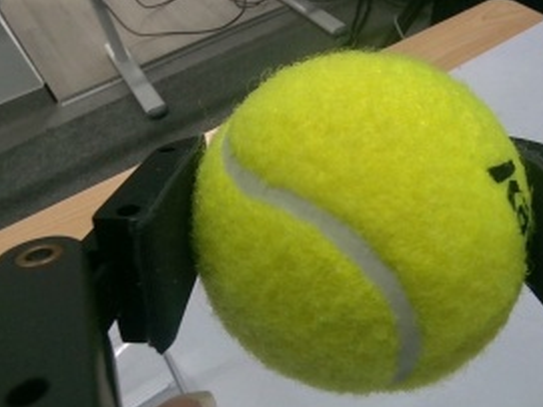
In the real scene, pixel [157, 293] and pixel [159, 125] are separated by 1474 mm, point to point.
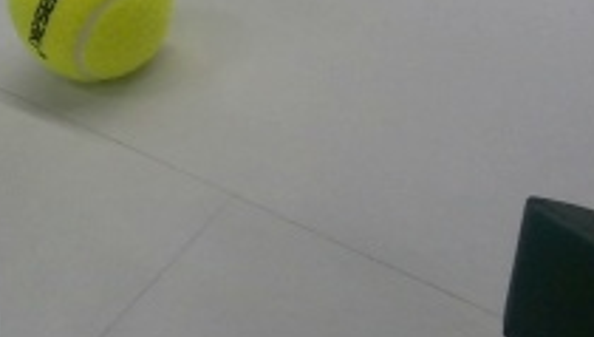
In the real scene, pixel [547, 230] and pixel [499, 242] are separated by 114 mm, point to point.
